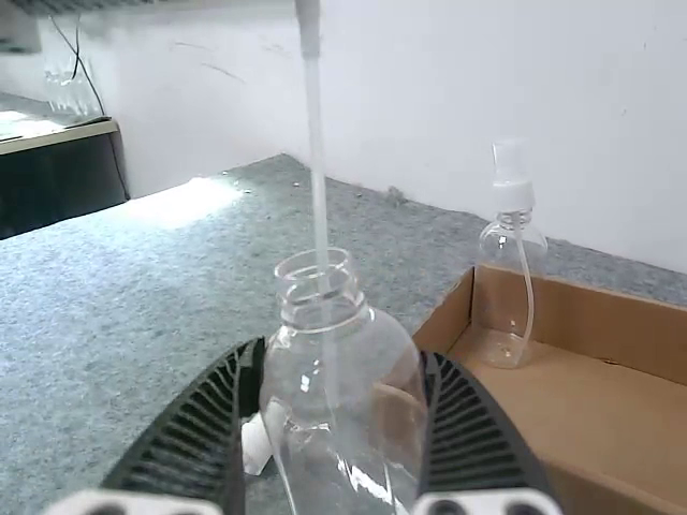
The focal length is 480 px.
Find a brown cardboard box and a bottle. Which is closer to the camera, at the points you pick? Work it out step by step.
Brown cardboard box: at (597, 399), depth ≈ 28.7 cm
Bottle: at (341, 392), depth ≈ 11.2 cm
Comparison: 11.2 < 28.7
Closer to the camera: bottle
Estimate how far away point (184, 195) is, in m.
0.622
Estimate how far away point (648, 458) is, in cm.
25.0
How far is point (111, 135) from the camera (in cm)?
120.6
